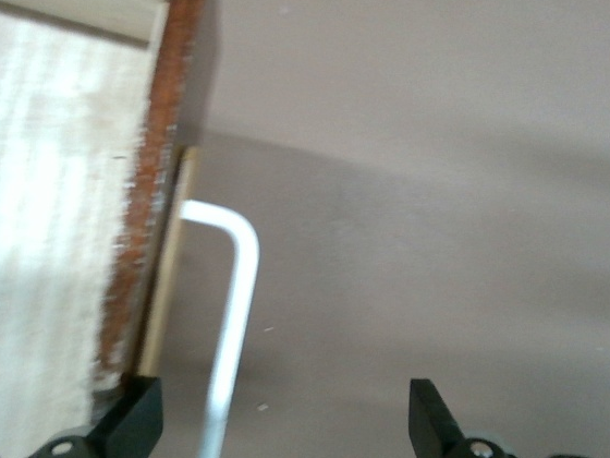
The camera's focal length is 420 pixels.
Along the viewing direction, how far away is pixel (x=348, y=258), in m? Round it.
I'd say 0.31 m.
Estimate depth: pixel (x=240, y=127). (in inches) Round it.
12 in from the camera.
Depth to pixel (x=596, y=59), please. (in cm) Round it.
It's roughly 35 cm from the lens.
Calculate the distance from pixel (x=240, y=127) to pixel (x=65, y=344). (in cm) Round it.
They're about 19 cm apart.
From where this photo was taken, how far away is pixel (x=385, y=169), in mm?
319 mm.
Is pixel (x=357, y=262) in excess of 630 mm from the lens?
nope
